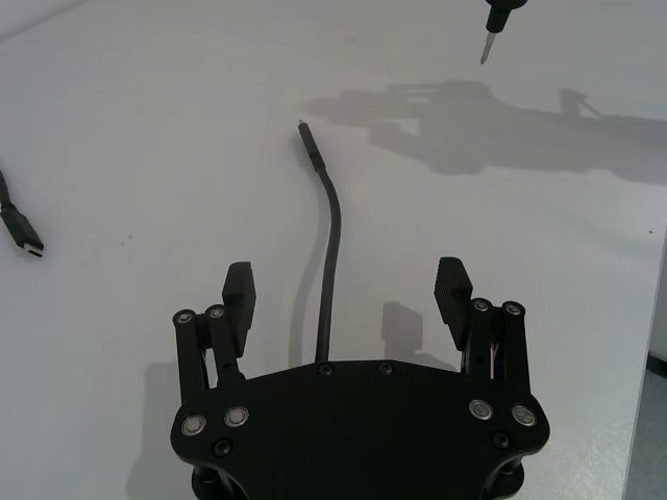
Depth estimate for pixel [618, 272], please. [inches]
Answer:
7.8 inches
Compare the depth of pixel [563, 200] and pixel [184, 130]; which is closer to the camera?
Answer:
Pixel [563, 200]
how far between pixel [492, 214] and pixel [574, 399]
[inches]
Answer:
3.9 inches
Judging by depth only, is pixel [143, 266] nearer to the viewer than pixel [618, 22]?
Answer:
Yep
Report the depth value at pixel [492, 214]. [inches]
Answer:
8.7 inches
